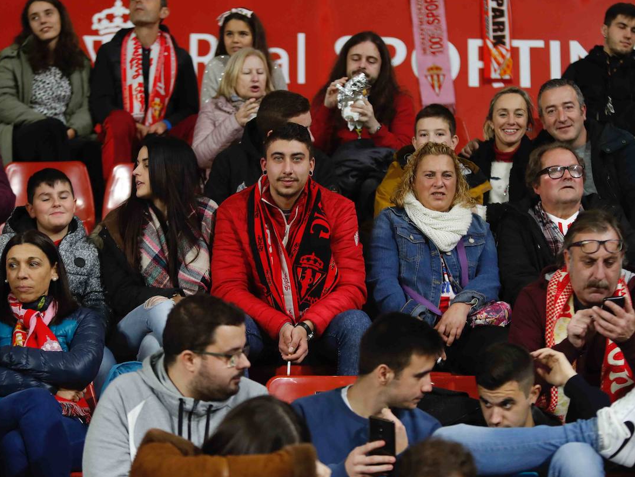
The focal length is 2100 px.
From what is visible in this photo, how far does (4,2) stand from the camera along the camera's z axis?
586 inches

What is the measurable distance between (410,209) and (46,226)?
5.72 ft

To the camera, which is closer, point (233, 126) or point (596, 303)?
point (596, 303)

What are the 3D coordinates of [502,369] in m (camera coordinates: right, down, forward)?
(0.60, 0.43, 6.85)

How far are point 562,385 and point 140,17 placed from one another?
22.3 feet

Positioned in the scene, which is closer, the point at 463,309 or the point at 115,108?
the point at 463,309

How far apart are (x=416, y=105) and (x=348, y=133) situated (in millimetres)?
2981

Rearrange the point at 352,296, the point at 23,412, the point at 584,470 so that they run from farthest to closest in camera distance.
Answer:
the point at 352,296 → the point at 23,412 → the point at 584,470

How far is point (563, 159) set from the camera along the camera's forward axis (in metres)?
9.86

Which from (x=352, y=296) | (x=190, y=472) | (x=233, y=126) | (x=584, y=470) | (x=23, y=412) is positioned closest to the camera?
(x=190, y=472)

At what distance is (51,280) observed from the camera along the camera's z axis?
8.81 meters

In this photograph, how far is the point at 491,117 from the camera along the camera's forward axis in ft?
38.8

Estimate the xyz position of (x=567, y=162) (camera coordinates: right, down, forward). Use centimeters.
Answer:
(117, -35, 985)

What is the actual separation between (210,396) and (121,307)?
10.7 ft

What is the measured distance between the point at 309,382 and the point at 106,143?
17.3 ft

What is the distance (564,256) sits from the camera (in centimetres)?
827

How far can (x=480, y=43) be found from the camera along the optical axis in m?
15.3

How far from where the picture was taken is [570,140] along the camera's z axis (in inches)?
441

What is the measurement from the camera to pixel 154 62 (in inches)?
530

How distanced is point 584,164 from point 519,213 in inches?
45.1

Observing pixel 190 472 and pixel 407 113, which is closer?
pixel 190 472

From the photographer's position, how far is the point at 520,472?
669 cm

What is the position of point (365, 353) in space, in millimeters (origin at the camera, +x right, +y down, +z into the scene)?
(152, 362, 6644)
